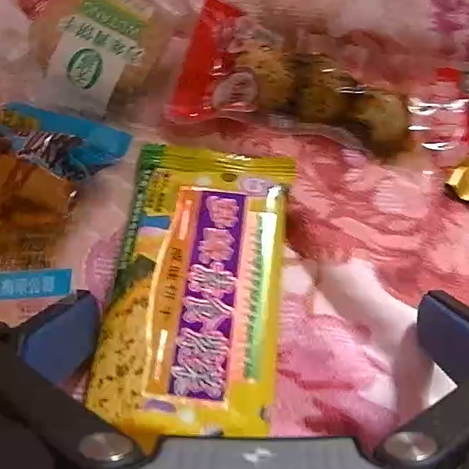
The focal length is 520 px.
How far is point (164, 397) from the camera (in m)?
0.130
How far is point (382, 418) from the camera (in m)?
0.136
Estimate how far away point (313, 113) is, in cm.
20.9
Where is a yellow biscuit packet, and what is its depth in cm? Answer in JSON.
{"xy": [202, 287], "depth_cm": 15.3}
